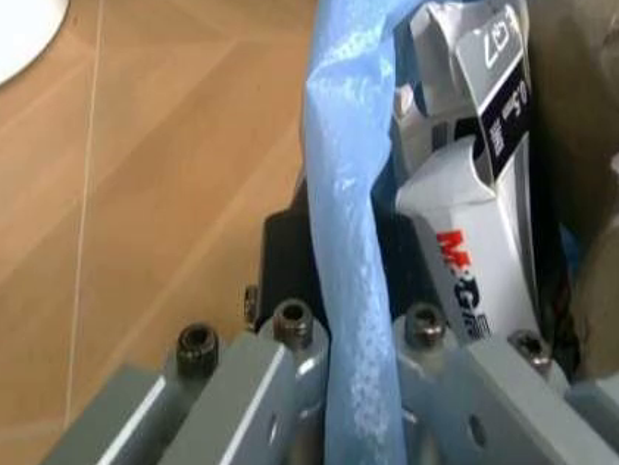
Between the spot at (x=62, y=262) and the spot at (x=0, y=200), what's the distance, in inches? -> 4.1in
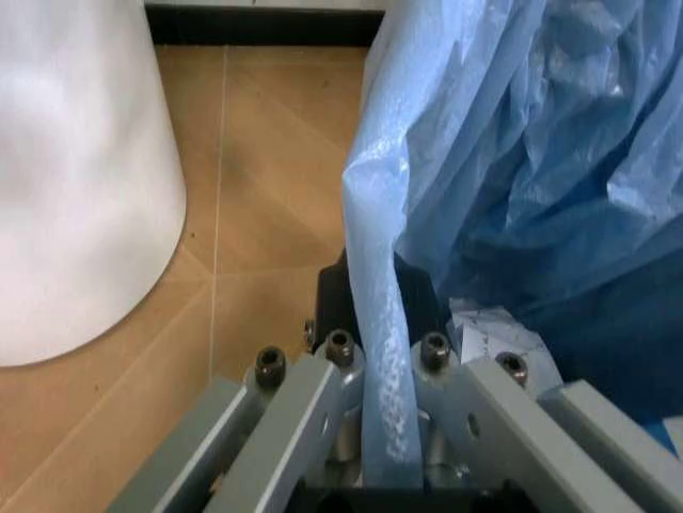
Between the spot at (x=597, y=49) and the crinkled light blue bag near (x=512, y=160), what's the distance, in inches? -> 2.1in
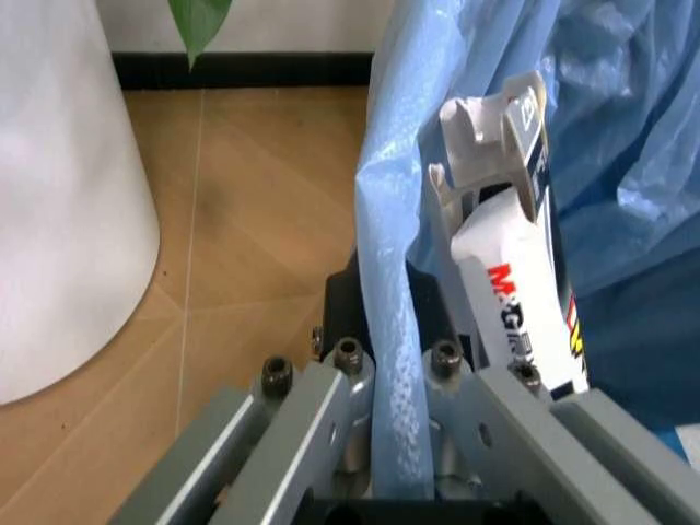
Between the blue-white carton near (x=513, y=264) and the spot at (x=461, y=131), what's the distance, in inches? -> 1.3in
